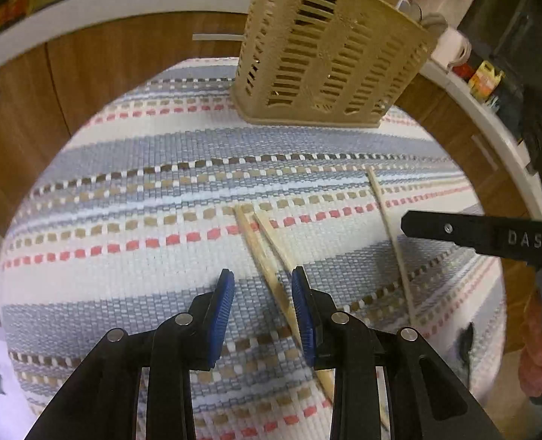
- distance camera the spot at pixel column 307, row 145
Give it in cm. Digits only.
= 19.6
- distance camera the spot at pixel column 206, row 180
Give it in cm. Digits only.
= 15.2
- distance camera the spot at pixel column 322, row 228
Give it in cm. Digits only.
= 16.0
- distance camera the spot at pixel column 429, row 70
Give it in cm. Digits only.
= 43.8
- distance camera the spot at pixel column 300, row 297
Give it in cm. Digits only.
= 9.5
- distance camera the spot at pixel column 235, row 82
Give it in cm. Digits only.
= 19.3
